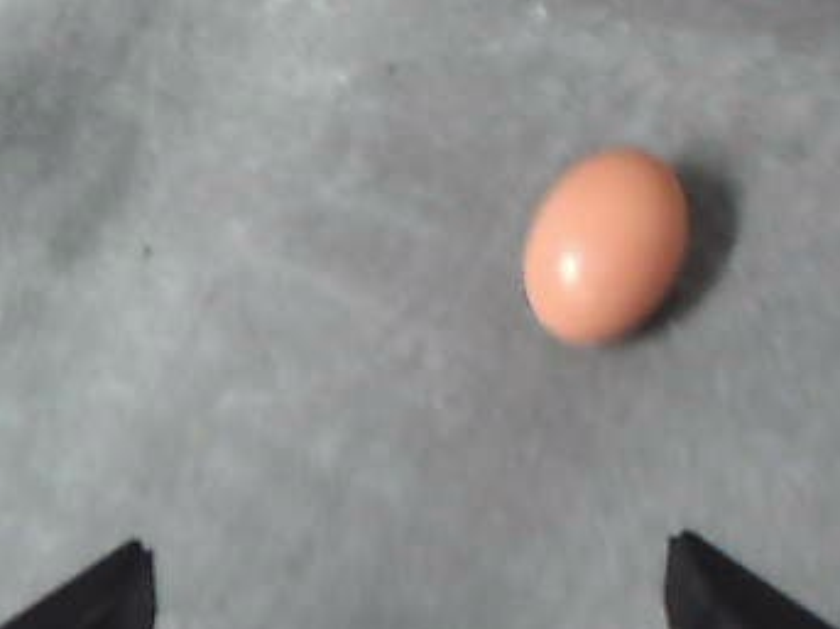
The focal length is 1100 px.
fingers to the egg forward along the gripper's pointing direction: 187 millimeters
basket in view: No
